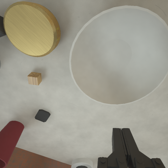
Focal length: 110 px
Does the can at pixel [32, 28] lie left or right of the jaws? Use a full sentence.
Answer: The can at pixel [32, 28] lies to the gripper's left.
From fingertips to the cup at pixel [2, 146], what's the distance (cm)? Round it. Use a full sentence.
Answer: Right now, the cup at pixel [2, 146] is 31 centimeters from the gripper tips.
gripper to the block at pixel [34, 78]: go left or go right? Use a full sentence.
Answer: Relative to the end effector, the block at pixel [34, 78] falls on the left.
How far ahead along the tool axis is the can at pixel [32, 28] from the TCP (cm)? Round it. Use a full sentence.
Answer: Moving straight along its axis, the tool tip reaches the level of the can at pixel [32, 28] after 11 centimeters.
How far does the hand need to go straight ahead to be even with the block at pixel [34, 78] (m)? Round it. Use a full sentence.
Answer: The forward offset of the block at pixel [34, 78] from the gripper's fingertips along the approach axis is 0.13 meters.
